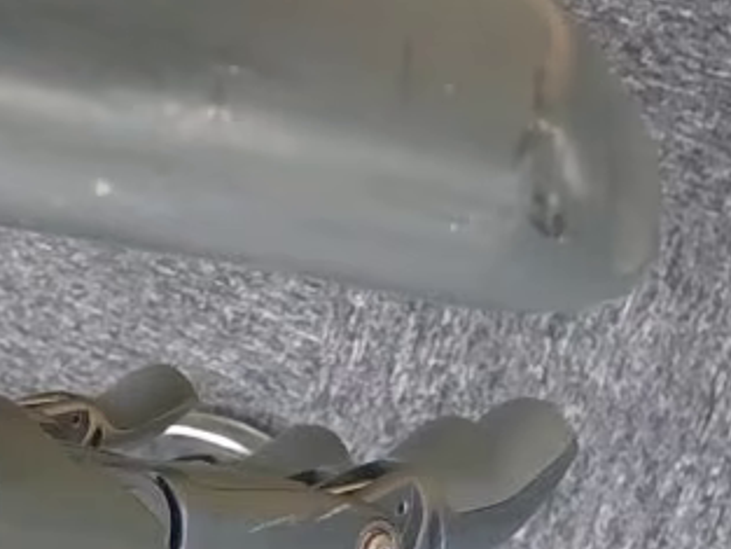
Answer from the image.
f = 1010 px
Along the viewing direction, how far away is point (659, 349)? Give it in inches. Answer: 27.7 in.
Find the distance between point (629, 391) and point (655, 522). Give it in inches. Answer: 3.7 in.
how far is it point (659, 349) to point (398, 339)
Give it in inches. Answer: 7.4 in.
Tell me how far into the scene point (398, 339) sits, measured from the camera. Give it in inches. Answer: 30.3 in.
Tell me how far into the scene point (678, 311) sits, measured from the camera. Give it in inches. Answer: 27.3 in.
